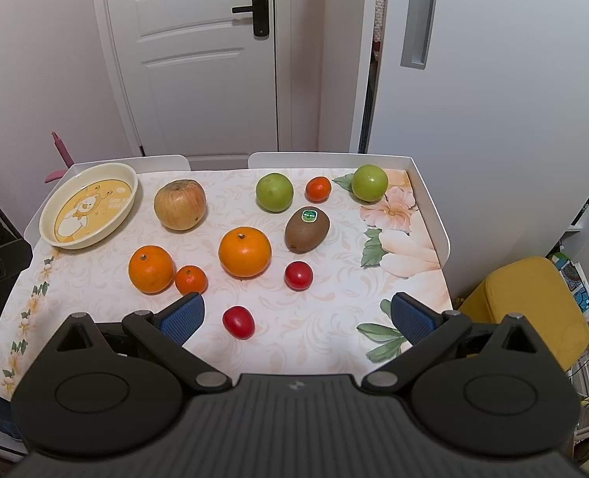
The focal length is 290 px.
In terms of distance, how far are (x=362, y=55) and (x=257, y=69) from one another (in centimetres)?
88.8

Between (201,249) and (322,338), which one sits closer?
(322,338)

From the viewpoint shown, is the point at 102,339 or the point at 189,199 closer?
the point at 102,339

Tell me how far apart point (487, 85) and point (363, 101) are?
0.254m

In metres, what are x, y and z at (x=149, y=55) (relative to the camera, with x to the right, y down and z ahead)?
(-0.666, -0.836, 1.012)

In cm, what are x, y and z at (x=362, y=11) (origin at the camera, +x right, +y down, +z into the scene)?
(10.5, -34.9, 33.7)

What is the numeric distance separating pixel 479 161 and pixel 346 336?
0.510 meters

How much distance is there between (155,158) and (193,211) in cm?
17.7

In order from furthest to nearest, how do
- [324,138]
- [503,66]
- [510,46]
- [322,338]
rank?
1. [324,138]
2. [503,66]
3. [510,46]
4. [322,338]

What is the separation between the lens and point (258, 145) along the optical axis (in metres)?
1.426

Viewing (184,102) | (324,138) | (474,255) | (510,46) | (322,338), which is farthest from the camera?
(184,102)

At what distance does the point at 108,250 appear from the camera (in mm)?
370

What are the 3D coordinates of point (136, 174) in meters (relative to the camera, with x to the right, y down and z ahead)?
(-0.269, -0.108, 0.433)

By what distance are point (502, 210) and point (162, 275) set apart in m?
0.813

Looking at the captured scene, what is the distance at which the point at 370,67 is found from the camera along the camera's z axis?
421 mm

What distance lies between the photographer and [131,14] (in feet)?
2.751

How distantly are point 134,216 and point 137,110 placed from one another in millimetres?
1154

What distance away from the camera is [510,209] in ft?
2.129

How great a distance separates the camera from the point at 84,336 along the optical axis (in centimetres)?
7.1

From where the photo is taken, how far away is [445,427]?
0.132 ft

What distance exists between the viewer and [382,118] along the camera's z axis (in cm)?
48.0

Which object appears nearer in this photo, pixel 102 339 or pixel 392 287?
pixel 102 339

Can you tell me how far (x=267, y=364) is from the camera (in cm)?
27.9
